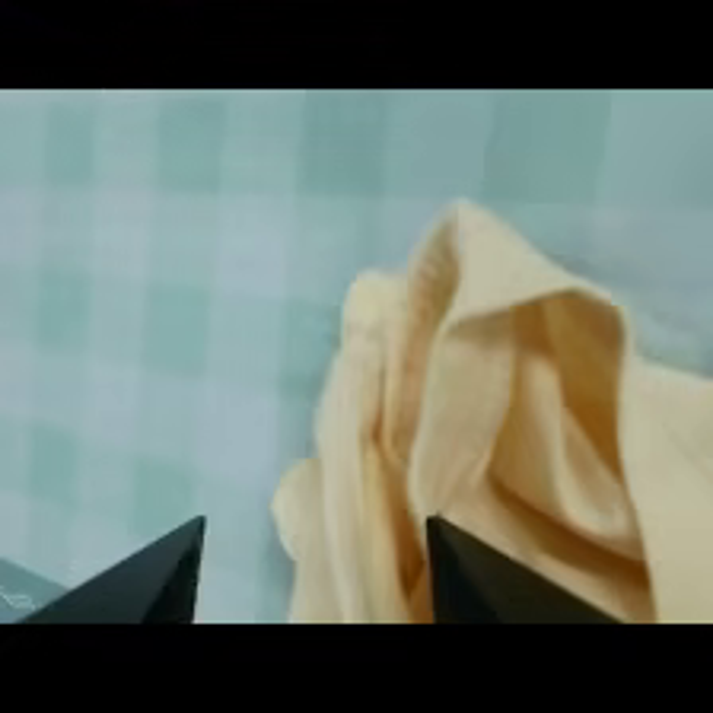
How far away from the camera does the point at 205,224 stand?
31.6cm

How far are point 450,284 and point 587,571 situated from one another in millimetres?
106

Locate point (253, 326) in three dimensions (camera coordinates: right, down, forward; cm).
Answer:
(-2.4, -3.0, 30.4)

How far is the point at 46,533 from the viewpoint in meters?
0.389

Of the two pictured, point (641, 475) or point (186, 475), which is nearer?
point (641, 475)

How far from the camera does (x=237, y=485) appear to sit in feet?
1.024

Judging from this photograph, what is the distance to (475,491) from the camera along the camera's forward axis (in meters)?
0.254

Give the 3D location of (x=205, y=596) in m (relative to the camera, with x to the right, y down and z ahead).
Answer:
(-0.046, 0.089, 0.324)

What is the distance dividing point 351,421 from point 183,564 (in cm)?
11.4

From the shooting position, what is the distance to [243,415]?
12.16 inches

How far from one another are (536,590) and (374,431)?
5.03 inches

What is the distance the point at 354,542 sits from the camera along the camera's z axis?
26.9cm

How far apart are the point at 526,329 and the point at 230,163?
0.473 feet

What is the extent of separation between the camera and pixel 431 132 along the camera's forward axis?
0.256m

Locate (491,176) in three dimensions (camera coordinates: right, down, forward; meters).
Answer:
(0.061, -0.074, 0.245)

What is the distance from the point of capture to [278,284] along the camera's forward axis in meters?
0.296

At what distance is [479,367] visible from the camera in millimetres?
247

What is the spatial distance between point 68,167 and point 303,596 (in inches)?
9.35

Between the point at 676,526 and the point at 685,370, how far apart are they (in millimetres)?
47

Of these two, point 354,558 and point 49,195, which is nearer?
point 354,558

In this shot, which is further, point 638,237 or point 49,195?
point 49,195
